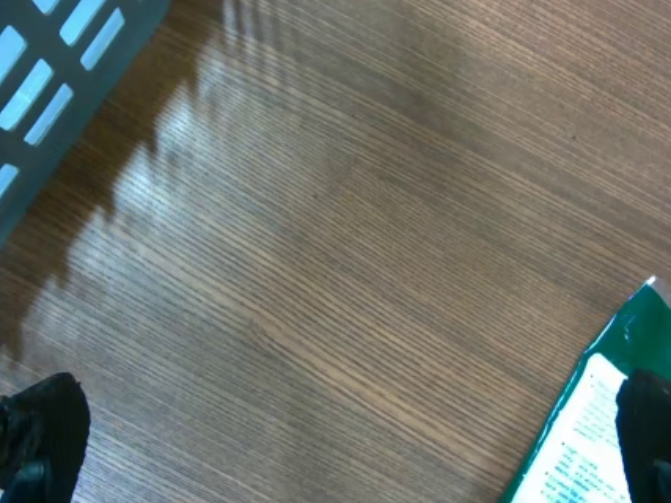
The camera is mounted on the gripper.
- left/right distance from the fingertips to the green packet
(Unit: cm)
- Best guess: 14.9 centimetres to the right.
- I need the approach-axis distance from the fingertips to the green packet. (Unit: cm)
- Around 12.8 centimetres forward.
